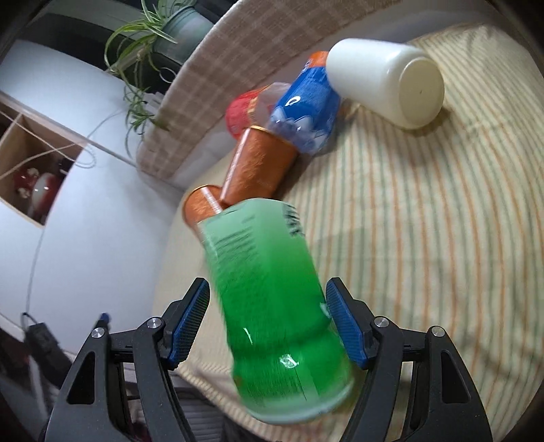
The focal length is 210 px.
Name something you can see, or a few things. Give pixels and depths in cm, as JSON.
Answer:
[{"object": "translucent green cup", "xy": [272, 313], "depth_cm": 9.0}]

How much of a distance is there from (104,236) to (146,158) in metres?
0.260

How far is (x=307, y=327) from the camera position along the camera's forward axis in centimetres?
8.9

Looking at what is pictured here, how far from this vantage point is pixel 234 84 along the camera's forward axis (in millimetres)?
301

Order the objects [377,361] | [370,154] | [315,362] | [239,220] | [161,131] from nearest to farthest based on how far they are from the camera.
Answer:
1. [377,361]
2. [315,362]
3. [239,220]
4. [370,154]
5. [161,131]

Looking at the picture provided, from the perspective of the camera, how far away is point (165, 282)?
16.99 inches

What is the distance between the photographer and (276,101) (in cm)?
20.3

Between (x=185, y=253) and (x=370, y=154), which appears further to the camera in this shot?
(x=185, y=253)

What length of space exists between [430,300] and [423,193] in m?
0.070

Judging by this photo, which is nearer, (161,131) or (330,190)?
(330,190)

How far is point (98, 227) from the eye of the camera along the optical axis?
1.492 ft

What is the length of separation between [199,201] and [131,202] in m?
0.453

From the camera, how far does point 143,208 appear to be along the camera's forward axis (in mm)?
568

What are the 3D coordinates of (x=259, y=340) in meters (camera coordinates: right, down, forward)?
(-0.004, 0.053, 0.087)

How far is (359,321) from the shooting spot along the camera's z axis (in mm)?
73

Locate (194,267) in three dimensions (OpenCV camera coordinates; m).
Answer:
(-0.123, 0.070, 0.331)

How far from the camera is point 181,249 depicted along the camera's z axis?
419 millimetres
